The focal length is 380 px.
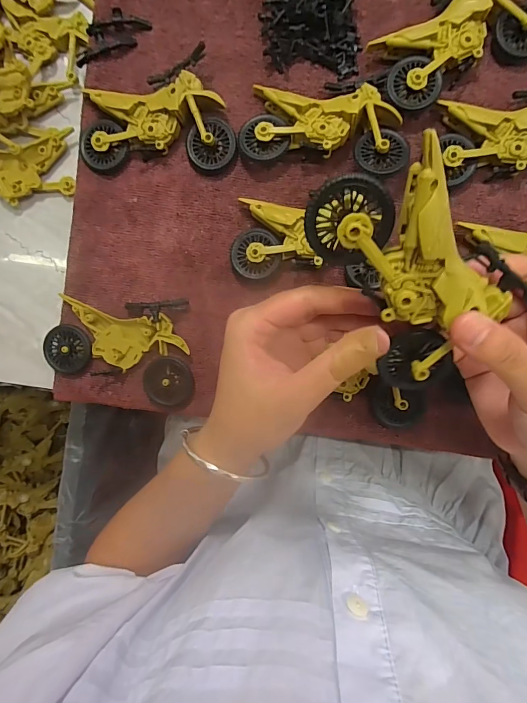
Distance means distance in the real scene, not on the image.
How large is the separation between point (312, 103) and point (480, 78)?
0.12m

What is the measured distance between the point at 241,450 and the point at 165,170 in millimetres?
218

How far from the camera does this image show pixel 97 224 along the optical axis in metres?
0.29

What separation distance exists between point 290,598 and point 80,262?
0.884ft

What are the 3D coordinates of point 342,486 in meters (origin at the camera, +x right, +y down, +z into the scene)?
(0.070, 0.121, 0.338)

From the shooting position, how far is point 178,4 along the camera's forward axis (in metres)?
0.28

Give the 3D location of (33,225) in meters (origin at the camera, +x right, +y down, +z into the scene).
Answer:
(-0.188, -0.103, 0.308)

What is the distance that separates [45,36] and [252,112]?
0.573 feet

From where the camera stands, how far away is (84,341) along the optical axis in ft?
0.95

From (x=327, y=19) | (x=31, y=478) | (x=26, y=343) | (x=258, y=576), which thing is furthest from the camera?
(x=31, y=478)

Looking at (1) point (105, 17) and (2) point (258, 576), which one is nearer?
(2) point (258, 576)

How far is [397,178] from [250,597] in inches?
11.03

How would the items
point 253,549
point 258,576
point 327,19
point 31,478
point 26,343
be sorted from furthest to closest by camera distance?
point 31,478 → point 26,343 → point 327,19 → point 253,549 → point 258,576

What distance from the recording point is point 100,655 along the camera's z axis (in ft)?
0.59

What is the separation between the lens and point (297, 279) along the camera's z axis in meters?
0.28

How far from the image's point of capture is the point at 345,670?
169 millimetres

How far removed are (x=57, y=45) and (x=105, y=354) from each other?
242 millimetres

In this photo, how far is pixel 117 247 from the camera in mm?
296

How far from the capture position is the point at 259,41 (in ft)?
0.92

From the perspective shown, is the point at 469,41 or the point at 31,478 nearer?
the point at 469,41

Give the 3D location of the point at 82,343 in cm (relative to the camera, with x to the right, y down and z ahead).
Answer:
(-13.9, -0.6, 29.1)

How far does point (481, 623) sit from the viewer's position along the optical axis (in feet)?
0.61

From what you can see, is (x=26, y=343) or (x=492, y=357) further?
(x=26, y=343)
